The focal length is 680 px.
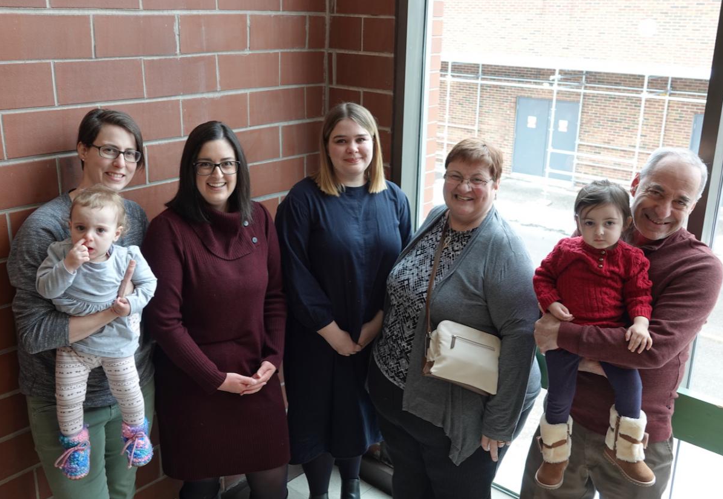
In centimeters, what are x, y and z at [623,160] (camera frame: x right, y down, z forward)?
(84, -29, 217)

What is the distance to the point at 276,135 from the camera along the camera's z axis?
8.92ft

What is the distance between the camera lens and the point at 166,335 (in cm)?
205

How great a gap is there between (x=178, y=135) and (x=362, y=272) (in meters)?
0.81

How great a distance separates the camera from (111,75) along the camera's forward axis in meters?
2.16

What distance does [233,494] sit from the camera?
2869 millimetres

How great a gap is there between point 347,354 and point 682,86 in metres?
1.36

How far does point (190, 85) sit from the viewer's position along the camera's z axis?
239 cm

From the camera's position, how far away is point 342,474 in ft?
8.91

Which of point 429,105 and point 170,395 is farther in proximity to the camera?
point 429,105

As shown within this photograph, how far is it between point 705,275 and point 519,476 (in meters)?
1.45

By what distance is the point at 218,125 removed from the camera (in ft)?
6.79

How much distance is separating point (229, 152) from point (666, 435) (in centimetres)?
149

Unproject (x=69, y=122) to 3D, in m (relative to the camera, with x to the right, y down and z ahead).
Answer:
(-0.89, -0.39, 2.07)

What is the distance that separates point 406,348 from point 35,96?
1.34 m

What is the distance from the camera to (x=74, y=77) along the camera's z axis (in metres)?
2.06

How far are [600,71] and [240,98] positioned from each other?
1285 mm

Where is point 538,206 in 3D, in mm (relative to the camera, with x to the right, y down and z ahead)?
(637, -155, 2438)

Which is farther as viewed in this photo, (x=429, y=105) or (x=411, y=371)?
(x=429, y=105)

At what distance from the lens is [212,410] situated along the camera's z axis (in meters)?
2.20

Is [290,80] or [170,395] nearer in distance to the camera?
[170,395]
